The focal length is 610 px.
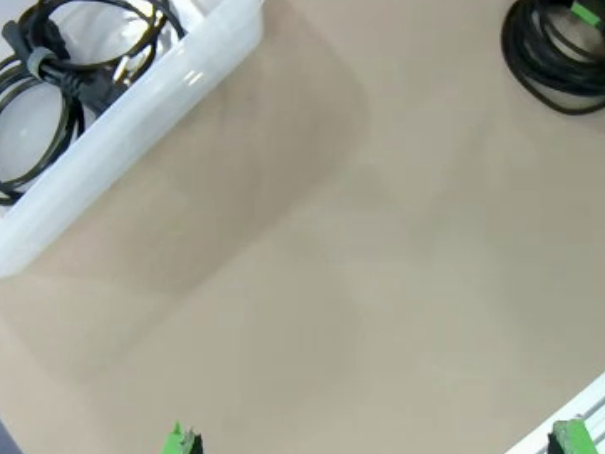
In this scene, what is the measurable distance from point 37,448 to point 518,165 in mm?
453

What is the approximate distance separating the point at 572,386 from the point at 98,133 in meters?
0.374

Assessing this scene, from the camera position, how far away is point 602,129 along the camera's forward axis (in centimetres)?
42.2

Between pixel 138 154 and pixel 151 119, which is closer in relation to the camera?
pixel 151 119

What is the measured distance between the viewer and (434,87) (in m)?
0.442

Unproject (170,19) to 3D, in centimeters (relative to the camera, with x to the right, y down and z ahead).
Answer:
(-10.3, -15.8, 44.0)

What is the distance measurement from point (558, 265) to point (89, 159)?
1.098 feet

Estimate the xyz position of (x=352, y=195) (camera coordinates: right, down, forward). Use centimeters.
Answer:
(3.6, -2.3, 44.4)

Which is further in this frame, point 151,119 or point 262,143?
point 262,143

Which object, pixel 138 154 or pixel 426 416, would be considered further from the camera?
pixel 138 154

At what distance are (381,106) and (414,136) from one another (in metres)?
0.034

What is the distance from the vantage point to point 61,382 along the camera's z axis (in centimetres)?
46.4

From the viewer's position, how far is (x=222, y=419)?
0.444 meters

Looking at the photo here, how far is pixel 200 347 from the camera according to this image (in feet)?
1.477

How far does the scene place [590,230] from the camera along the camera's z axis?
16.44 inches

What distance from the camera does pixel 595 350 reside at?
41.0cm

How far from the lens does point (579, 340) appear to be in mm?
412

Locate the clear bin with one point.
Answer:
(52,69)
